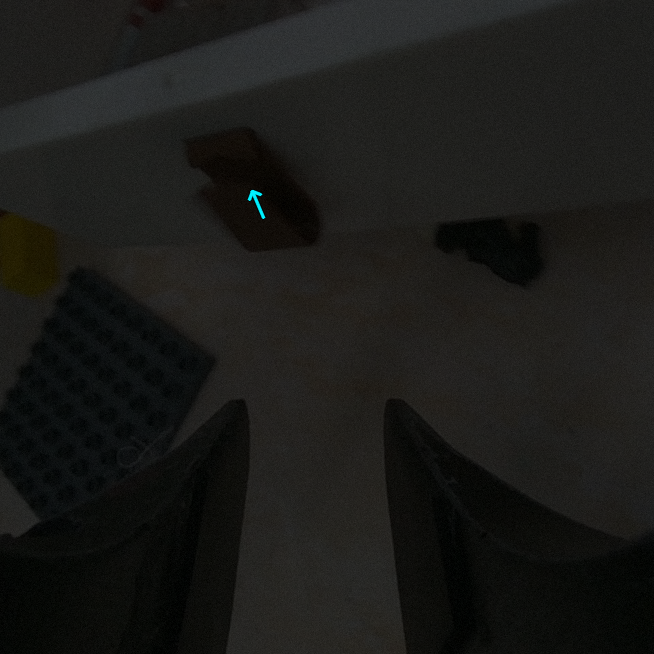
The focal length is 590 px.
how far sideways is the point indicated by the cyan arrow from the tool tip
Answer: left by 1.5 centimetres
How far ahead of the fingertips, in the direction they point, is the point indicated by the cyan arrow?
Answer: about 3.5 centimetres
